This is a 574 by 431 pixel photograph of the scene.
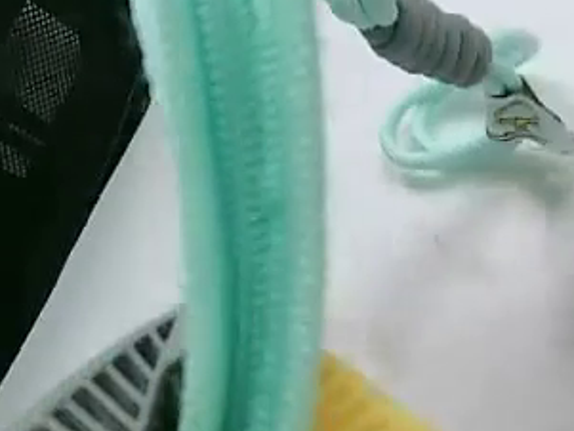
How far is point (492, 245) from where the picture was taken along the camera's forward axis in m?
0.24

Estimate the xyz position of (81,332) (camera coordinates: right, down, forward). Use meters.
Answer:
(-0.087, 0.050, 0.364)

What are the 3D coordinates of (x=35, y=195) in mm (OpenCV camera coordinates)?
(-155, -12, 527)

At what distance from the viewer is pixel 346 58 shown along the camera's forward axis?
12.68 inches

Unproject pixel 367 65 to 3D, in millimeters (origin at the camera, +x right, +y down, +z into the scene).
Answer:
(29, -54, 312)

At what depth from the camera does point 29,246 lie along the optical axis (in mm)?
536

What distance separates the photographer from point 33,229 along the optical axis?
0.53 meters

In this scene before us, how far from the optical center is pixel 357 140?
0.30 meters

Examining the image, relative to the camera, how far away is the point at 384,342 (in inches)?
9.84

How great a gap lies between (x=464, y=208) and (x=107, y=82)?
0.34 metres

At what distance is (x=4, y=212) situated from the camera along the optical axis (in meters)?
0.52

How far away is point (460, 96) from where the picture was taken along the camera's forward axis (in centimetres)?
27.4

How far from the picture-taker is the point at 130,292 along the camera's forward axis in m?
0.35

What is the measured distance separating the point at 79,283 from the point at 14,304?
180mm
